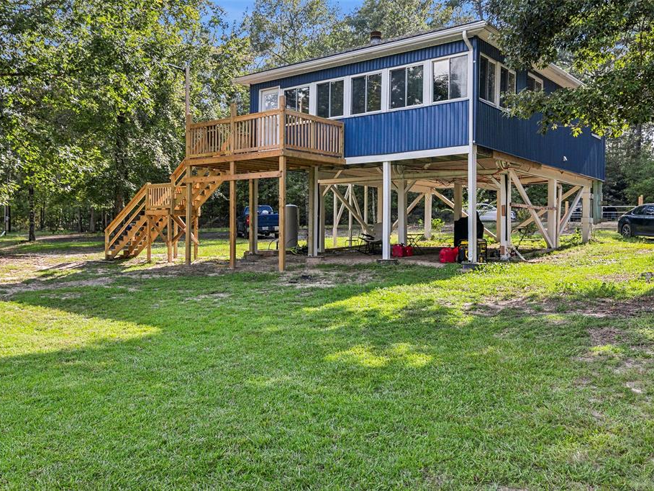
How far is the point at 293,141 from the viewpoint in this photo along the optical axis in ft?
46.4

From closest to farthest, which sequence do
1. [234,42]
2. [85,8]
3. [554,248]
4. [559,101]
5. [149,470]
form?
[149,470], [559,101], [85,8], [554,248], [234,42]

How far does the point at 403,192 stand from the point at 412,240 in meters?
3.56

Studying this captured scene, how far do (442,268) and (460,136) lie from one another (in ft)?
10.9

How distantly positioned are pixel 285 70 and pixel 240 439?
1453 centimetres

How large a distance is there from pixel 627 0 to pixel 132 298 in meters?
10.2

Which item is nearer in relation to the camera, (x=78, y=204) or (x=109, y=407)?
(x=109, y=407)

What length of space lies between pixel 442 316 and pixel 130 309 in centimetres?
500

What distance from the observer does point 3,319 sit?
839 cm

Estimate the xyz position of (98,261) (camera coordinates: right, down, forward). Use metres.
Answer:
(-7.21, 0.51, 17.55)

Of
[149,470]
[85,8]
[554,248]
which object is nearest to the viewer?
[149,470]

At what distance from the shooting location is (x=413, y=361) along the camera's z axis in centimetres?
597

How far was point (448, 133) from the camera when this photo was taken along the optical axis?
46.1ft

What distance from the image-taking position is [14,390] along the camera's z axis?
16.5 feet

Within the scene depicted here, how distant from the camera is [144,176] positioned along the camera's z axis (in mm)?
27119

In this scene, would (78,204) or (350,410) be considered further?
(78,204)

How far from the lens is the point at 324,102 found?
16.5 metres

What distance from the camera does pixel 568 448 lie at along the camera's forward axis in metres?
3.83

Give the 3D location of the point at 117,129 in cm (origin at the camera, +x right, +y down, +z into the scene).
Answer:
(-857, -475, 2275)

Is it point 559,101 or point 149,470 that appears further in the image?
point 559,101

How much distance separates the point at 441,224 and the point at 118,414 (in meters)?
26.8

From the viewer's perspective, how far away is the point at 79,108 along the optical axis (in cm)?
1554

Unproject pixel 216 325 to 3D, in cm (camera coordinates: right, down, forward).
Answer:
(-156, 112, 784)
